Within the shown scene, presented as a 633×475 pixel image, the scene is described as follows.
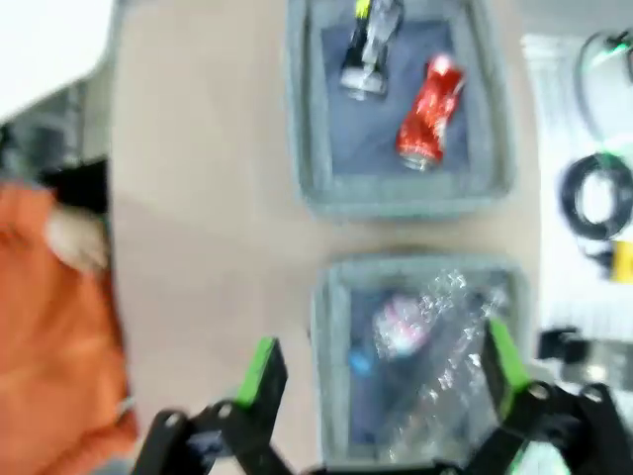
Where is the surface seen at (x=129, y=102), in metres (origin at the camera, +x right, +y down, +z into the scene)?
(-0.290, -0.217, 0.472)

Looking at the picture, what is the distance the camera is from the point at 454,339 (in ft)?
1.326

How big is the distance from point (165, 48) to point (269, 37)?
0.170 meters

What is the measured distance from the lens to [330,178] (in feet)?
1.336

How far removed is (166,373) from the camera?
0.493 m

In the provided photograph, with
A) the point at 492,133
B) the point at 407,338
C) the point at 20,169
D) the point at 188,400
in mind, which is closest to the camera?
the point at 492,133

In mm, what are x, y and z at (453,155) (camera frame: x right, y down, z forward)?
(157, -100, 383)

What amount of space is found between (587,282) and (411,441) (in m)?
0.402

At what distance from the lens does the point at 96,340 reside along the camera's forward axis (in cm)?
46.3

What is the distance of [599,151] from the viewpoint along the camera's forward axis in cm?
44.8

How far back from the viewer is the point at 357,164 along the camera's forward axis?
1.330 feet

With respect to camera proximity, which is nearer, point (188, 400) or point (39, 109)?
point (188, 400)

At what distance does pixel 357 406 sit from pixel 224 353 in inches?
7.67

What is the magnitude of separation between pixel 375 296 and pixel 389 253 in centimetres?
5.3

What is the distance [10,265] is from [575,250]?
34.56 inches

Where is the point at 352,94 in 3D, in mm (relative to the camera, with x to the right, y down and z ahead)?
(43, -176, 400)

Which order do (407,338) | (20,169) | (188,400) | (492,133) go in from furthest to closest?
(20,169)
(188,400)
(407,338)
(492,133)

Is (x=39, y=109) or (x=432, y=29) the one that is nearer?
(x=432, y=29)

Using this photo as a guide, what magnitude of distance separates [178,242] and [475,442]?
488mm

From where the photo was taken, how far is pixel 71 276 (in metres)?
0.451

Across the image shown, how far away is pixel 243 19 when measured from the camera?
0.425 m

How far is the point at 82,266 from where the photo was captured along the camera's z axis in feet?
1.498

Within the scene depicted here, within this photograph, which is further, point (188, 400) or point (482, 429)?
point (188, 400)
